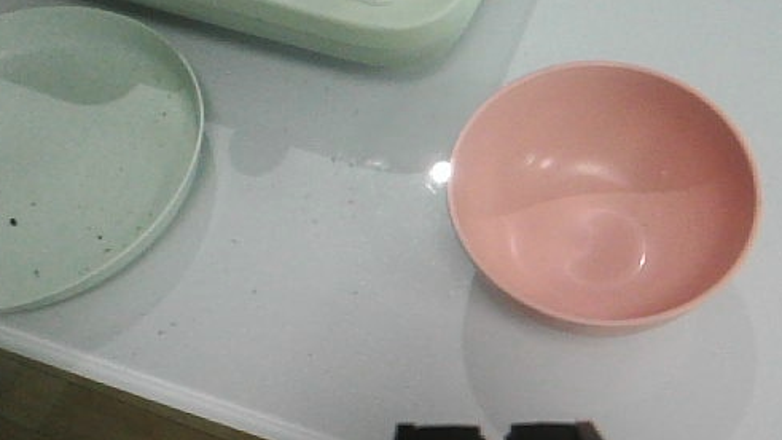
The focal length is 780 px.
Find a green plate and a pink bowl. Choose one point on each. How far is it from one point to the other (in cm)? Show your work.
Green plate: pixel (88, 99), depth ≈ 42.7 cm
Pink bowl: pixel (604, 193), depth ≈ 39.1 cm
Gap in the image plane ≈ 27.9 cm
Depth gap = 42.7 - 39.1 = 3.6 cm
Total distance = √(gap in the image plane² + depth gap²) = √(27.9² + 3.6²) = 28.1 cm
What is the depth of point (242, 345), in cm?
36.8
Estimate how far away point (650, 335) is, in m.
0.369
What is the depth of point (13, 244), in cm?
38.7
